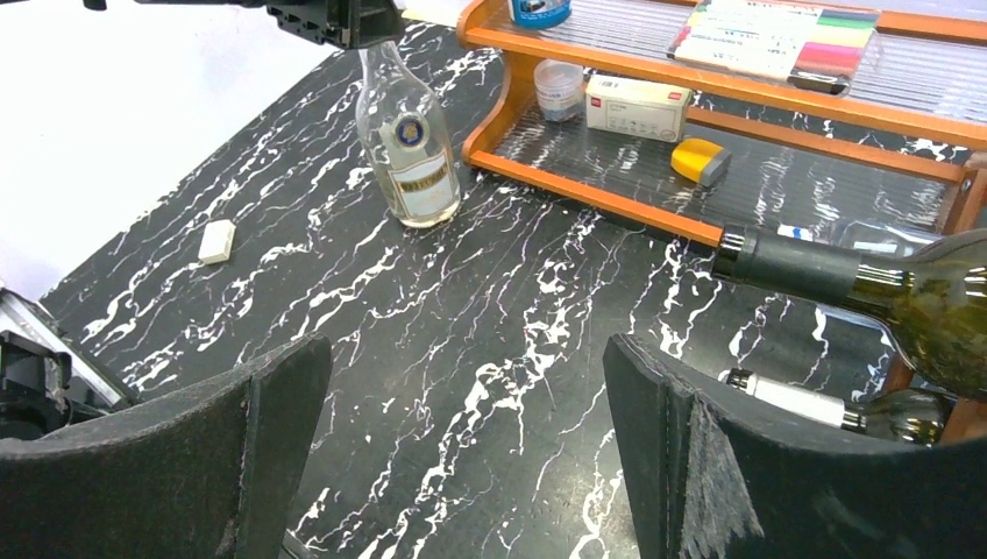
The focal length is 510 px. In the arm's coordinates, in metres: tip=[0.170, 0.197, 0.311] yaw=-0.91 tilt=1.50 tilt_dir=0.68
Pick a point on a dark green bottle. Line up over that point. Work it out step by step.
Dark green bottle: pixel (920, 291)
Where the gripper would land: (555, 531)
Error right in the picture ≈ 0.175 m
Error up in the picture ≈ 0.045 m
Picture right, in the arm's axes = (cos(yaw), sin(yaw)) = (cos(-0.91), sin(-0.91)) = (0.614, -0.790)
Picture up, in the arm's axes = (-sin(yaw), cos(yaw)) = (0.790, 0.614)
Move = error right × picture right + error up × picture up = 0.175 × (0.614, -0.790) + 0.045 × (0.790, 0.614) = (0.143, -0.111) m
New position = tip + move = (0.170, 0.197) + (0.143, -0.111) = (0.313, 0.086) m
Length of the move = √(0.143² + (-0.111)²) = 0.181 m
Lined up to begin with (within 0.02 m)? 0.181 ≥ 0.02, so no
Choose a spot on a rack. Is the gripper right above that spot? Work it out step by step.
Rack: pixel (916, 96)
Where the gripper would land: (555, 531)
Error right in the picture ≈ 0.307 m
Error up in the picture ≈ 0.260 m
Picture right, in the arm's axes = (cos(yaw), sin(yaw)) = (cos(-0.91), sin(-0.91)) = (0.614, -0.790)
Picture up, in the arm's axes = (-sin(yaw), cos(yaw)) = (0.790, 0.614)
Move = error right × picture right + error up × picture up = 0.307 × (0.614, -0.790) + 0.260 × (0.790, 0.614) = (0.394, -0.083) m
New position = tip + move = (0.170, 0.197) + (0.394, -0.083) = (0.564, 0.114) m
Length of the move = √(0.394² + (-0.083)²) = 0.403 m
Lined up (within 0.02 m)? 0.403 ≥ 0.02, so no
